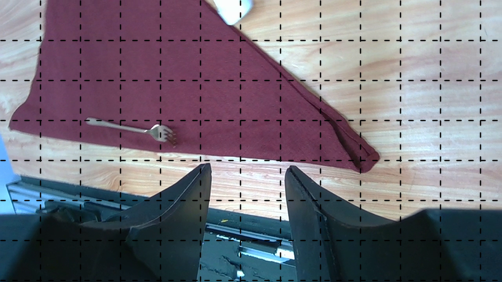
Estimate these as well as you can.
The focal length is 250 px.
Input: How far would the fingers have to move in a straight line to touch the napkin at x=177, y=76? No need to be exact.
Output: 21 cm
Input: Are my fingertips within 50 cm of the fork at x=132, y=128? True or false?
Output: True
